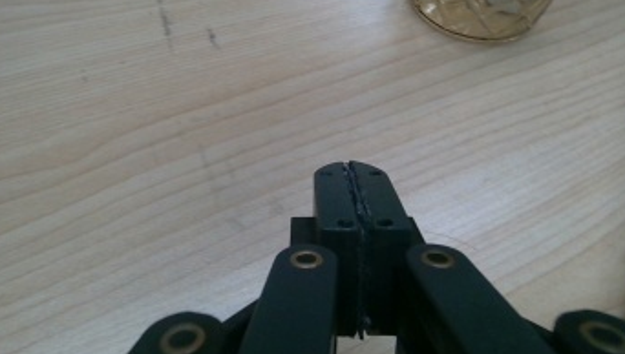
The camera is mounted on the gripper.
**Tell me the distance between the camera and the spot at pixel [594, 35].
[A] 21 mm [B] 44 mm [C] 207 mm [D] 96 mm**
C

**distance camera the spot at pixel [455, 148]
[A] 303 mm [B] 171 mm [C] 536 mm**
B

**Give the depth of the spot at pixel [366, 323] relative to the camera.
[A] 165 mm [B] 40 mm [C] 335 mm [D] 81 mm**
D

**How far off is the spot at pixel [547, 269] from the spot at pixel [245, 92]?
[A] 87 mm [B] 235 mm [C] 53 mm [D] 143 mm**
D

